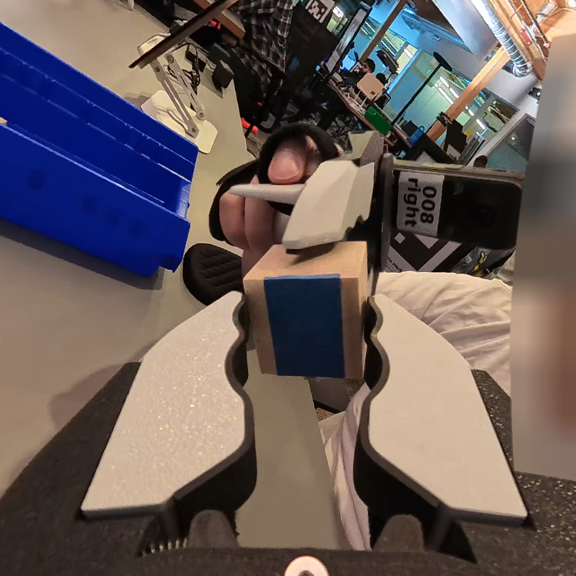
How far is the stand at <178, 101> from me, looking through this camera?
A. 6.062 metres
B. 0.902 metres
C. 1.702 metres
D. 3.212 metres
B. 0.902 metres
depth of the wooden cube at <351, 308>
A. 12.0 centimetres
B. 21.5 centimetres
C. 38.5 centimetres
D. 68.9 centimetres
A. 12.0 centimetres
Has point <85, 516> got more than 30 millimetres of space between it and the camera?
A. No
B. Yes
B. Yes
